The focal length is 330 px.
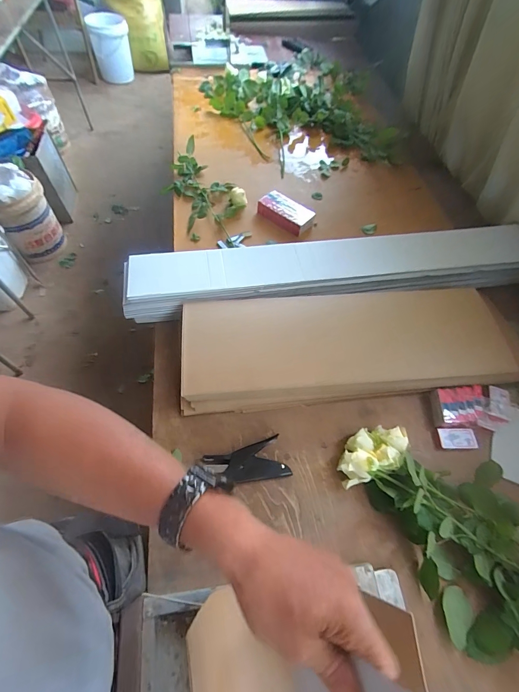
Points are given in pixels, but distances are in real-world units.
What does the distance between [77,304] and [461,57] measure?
5.821 feet

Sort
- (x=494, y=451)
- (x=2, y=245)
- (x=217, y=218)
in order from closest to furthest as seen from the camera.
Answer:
(x=494, y=451) → (x=217, y=218) → (x=2, y=245)

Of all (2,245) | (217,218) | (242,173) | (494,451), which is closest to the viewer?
(494,451)

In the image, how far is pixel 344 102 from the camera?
1.181 m

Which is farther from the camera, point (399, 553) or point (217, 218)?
point (217, 218)

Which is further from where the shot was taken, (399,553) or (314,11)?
(314,11)

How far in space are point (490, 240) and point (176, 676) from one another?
103.4 centimetres

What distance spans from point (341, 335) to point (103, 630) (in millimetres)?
551

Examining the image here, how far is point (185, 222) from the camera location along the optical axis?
0.920m

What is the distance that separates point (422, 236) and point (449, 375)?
1.233ft

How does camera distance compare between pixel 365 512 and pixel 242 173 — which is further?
pixel 242 173

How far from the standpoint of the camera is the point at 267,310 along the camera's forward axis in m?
0.693

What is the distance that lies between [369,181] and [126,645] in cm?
117.5

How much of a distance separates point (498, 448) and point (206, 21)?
7.477ft

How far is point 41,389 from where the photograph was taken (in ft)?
0.936

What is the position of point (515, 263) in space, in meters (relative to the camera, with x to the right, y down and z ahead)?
(0.605, -0.195, 0.772)

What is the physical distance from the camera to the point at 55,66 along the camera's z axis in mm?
1987

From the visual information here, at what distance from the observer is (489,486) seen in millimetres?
556

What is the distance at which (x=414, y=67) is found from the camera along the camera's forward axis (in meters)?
1.227

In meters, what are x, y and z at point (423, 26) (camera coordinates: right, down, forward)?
(0.565, -1.098, 1.122)

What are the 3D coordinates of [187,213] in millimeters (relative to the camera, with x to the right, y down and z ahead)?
(-207, -381, 934)

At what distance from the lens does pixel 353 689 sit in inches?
8.53

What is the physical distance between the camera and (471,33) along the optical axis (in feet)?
3.005
